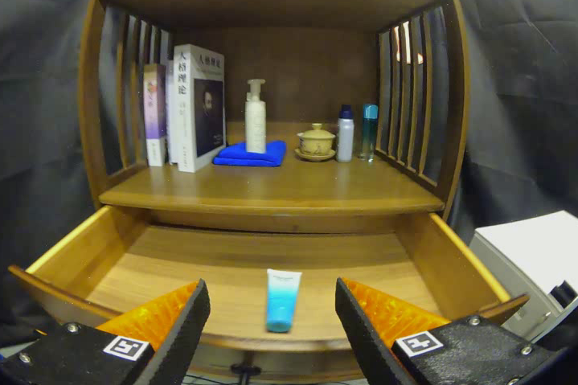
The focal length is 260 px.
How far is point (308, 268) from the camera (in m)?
0.370
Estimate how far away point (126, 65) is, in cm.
39.4
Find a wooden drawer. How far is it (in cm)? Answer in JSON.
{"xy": [126, 257], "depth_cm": 37.2}
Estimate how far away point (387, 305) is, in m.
0.104
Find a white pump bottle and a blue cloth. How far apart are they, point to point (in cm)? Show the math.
White pump bottle: pixel (255, 104), depth ≈ 53.2 cm
Blue cloth: pixel (233, 155), depth ≈ 52.3 cm
Difference in the image plane ≈ 13.0 cm
Depth difference = 53.2 − 52.3 = 0.9 cm
Straight-line distance = √(difference in the image plane² + depth difference²) = √(13.0² + 0.9²) = 13.0 cm
